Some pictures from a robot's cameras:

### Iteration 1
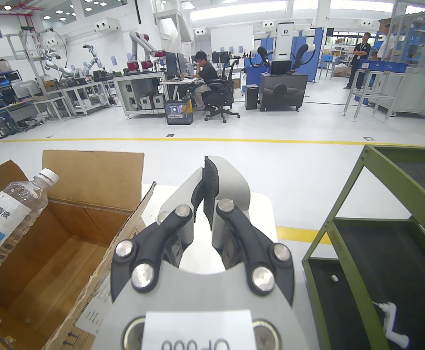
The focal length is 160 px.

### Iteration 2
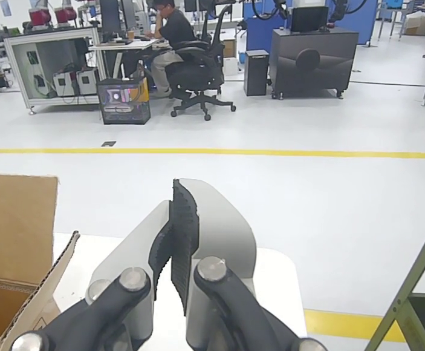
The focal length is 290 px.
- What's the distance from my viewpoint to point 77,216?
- approximately 1.63 metres
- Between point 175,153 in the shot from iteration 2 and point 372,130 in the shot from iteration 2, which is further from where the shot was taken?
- point 372,130 in the shot from iteration 2
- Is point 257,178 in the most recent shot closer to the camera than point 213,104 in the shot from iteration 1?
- yes
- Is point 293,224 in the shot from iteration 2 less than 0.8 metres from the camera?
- no
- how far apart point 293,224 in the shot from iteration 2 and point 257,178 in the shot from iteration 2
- approximately 0.49 metres
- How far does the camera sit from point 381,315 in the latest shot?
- approximately 1.10 metres
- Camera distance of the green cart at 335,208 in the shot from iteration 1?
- approximately 0.56 metres
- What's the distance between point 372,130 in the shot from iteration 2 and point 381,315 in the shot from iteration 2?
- approximately 1.94 metres
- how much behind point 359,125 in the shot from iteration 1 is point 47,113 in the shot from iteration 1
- approximately 1.71 metres
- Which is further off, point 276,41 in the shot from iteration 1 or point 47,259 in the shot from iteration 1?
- point 276,41 in the shot from iteration 1
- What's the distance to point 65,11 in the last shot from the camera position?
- approximately 3.43 metres
